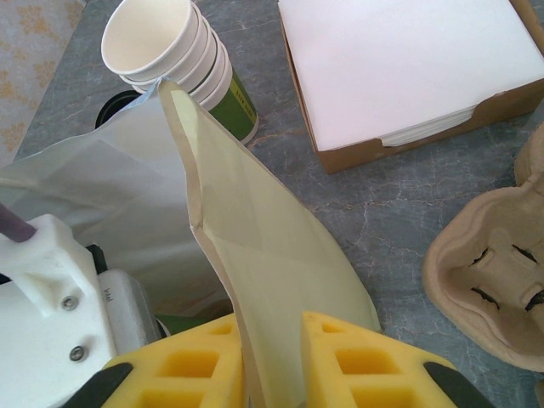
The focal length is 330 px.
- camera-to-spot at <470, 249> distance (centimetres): 24.5
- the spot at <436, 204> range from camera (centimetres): 31.6
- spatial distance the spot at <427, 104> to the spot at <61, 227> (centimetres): 29.5
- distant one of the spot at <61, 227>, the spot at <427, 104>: spot at <427, 104>
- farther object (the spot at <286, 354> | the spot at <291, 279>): spot at <291, 279>
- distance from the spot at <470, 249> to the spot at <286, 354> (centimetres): 20.8
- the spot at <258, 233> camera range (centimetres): 11.1
